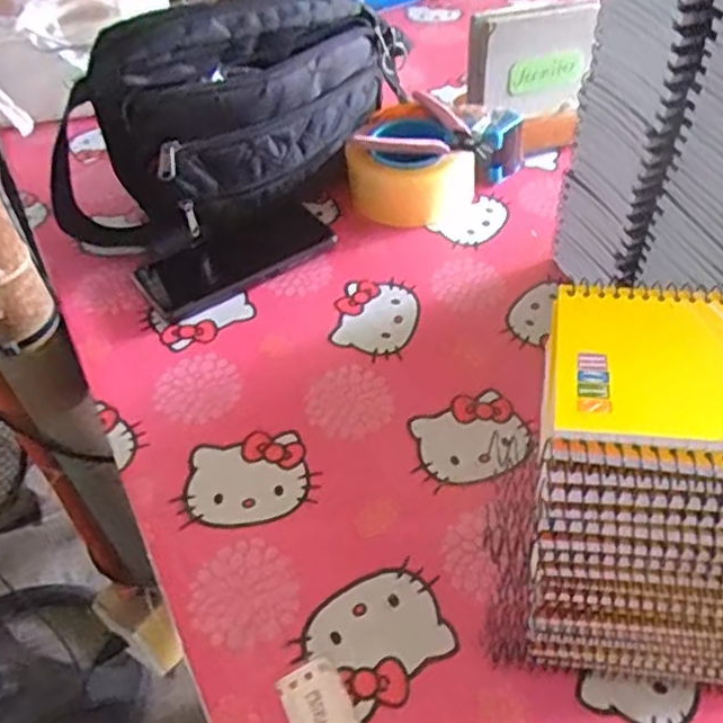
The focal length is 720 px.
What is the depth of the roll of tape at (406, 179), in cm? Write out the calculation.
Edges: (345, 165), (475, 165)
Actual span ≈ 12.7 cm
Span in the image = 475 - 345 = 130 px
Distance from the camera = focal length * actual span / span in the image = 720 * 12.7 / 130 = 70.3 cm
